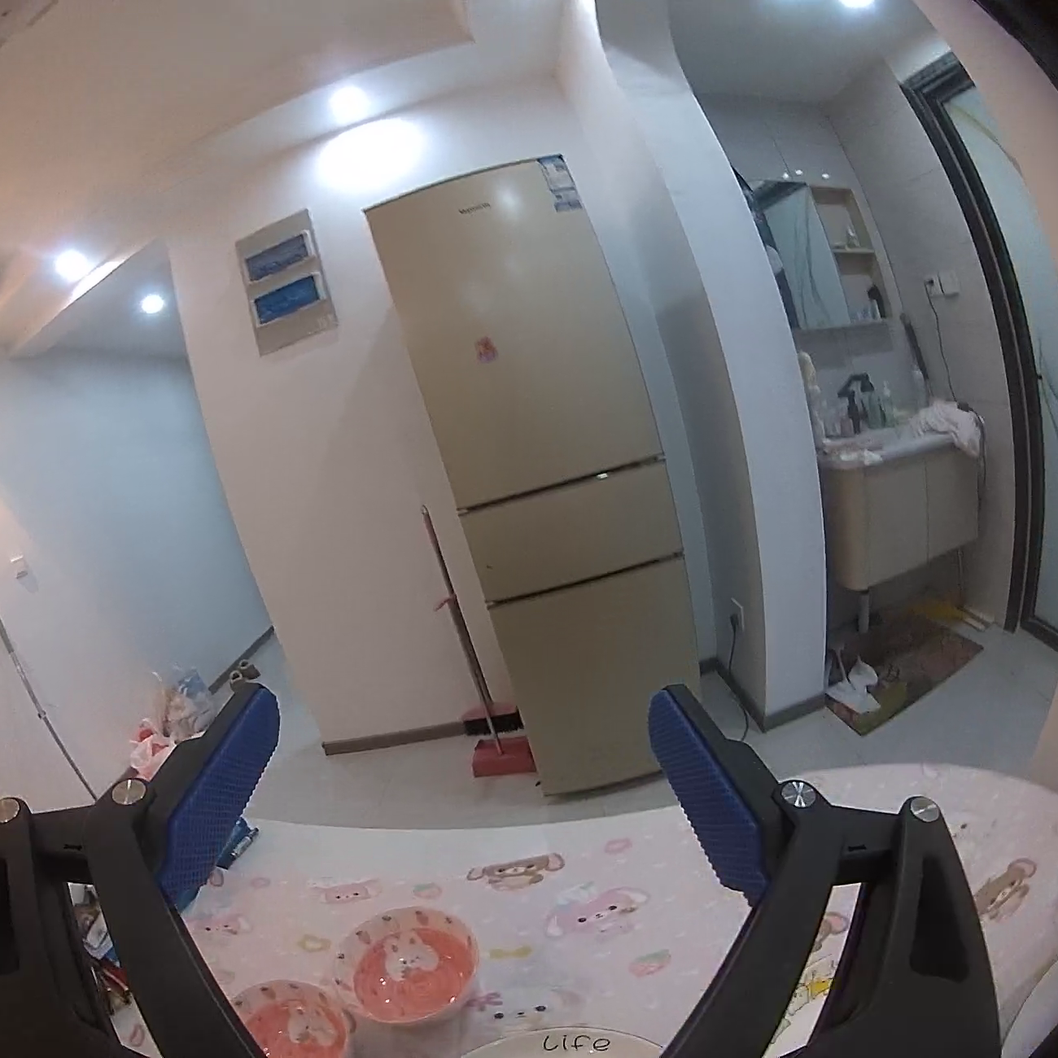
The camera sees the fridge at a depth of 1082mm.
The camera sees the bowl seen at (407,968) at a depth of 327mm.
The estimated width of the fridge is 516mm.
